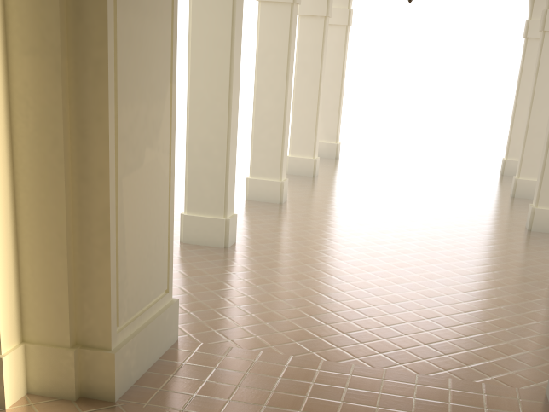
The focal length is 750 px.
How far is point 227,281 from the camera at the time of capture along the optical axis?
30.5ft

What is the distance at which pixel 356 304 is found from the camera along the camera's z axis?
8.74 metres

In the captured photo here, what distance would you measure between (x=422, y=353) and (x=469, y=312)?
64.5 inches

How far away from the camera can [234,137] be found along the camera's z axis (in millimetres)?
10945

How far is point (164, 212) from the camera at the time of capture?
6722 millimetres

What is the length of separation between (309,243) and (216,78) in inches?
111

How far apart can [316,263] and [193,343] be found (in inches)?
142

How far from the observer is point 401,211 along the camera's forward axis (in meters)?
14.7

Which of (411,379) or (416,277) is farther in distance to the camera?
(416,277)

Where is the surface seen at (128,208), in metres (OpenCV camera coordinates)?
(-1.14, 0.03, 5.92)

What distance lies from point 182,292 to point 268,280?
1.25m

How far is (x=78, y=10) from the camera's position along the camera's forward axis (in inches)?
212

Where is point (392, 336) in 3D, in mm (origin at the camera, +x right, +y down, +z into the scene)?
(1243, 1360, 7728)

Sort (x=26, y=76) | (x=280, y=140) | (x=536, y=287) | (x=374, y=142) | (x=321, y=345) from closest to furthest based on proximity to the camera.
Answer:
1. (x=26, y=76)
2. (x=321, y=345)
3. (x=536, y=287)
4. (x=280, y=140)
5. (x=374, y=142)

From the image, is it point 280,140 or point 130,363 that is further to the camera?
point 280,140

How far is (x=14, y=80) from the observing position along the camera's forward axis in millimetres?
5462

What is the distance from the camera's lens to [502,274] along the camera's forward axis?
10.5 m

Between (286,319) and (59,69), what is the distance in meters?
3.77

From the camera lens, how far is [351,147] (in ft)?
83.1

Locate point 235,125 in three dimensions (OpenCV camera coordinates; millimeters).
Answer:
(-547, -1111, 10930)

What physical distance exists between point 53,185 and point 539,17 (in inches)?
694

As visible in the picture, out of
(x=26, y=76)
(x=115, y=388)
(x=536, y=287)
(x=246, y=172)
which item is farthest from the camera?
(x=246, y=172)
